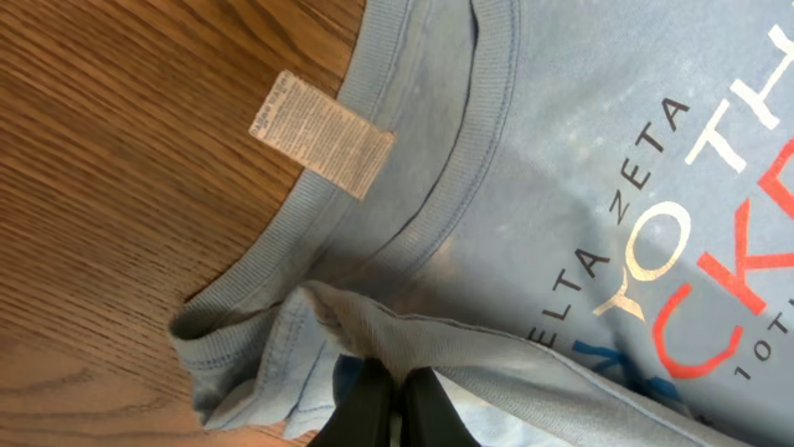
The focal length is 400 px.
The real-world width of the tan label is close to 0.026 meters.
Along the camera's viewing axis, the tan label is 0.149 meters out.
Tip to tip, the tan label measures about 0.048 meters.
